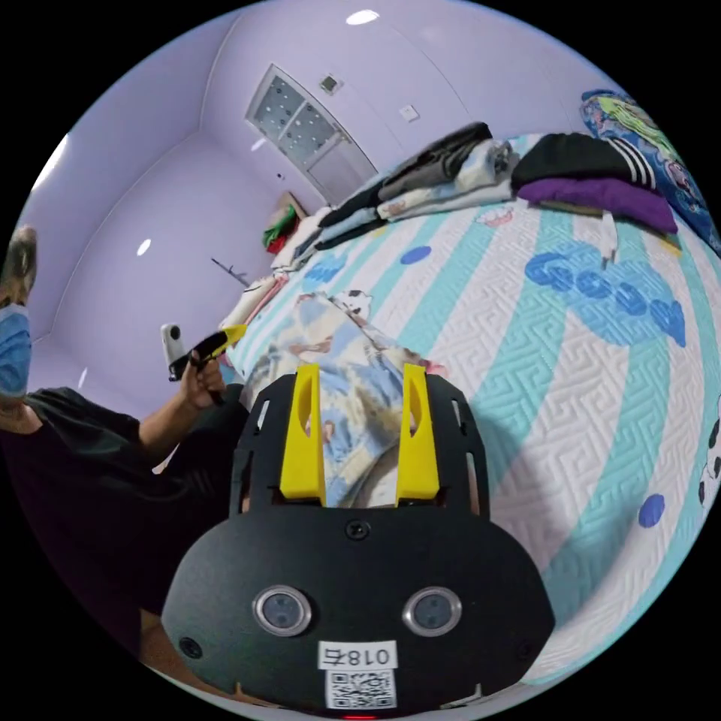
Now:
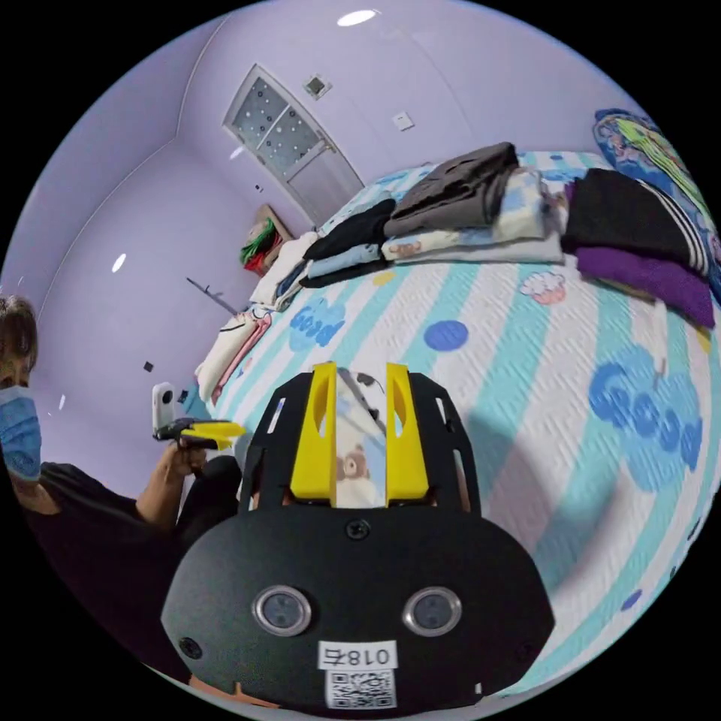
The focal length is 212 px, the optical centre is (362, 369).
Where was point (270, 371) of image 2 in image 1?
[283, 310]
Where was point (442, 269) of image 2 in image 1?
[422, 219]
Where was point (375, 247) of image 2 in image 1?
[372, 209]
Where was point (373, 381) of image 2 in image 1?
[360, 292]
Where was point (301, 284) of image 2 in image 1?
[316, 248]
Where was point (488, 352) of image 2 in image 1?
[443, 258]
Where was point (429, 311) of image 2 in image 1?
[407, 245]
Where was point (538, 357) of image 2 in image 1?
[482, 255]
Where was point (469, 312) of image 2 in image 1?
[435, 239]
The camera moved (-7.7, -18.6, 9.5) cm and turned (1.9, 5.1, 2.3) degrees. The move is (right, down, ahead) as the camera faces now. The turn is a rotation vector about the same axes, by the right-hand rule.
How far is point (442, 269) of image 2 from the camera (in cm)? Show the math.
In image 1: (422, 219)
Lens distortion: too large to triangulate
Depth ≈ 44.4 cm
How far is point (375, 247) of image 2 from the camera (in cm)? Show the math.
In image 1: (372, 209)
Lens distortion: too large to triangulate
Depth ≈ 52.6 cm
